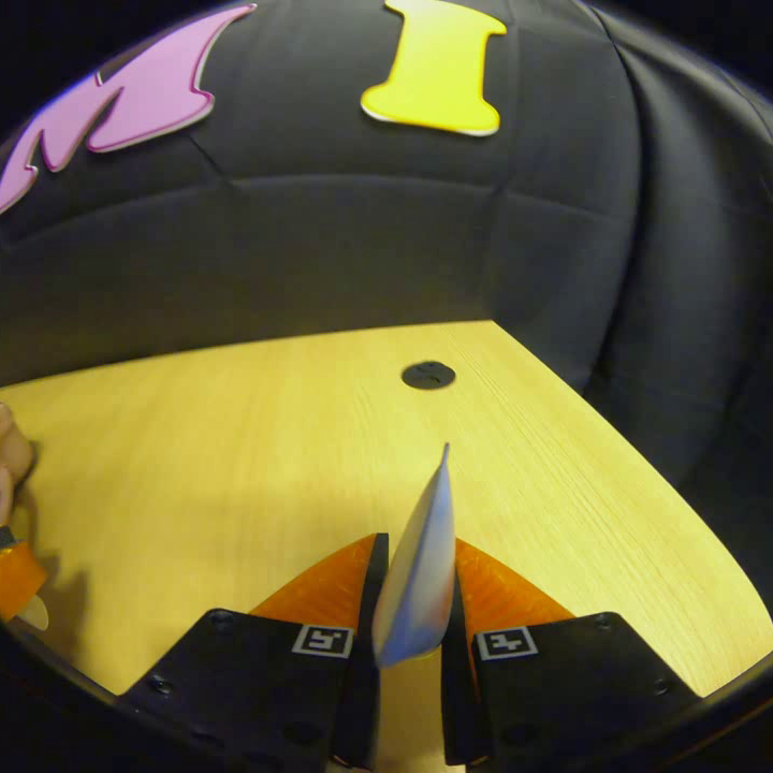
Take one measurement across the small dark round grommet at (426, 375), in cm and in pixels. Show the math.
True span ≈ 5.4 cm
Edges: (402, 375), (455, 375)
Span in pixels = 455 - 402 = 53 px
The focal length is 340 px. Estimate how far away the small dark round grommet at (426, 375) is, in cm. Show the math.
Depth = focal length · true span / span in pixels = 340 · 5.4 / 53 = 34.6 cm
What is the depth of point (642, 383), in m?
0.466
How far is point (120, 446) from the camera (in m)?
0.241
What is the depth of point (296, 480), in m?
0.226
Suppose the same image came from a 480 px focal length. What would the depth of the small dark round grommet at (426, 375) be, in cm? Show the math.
Depth = focal length · true span / span in pixels = 480 · 5.4 / 53 = 48.9 cm
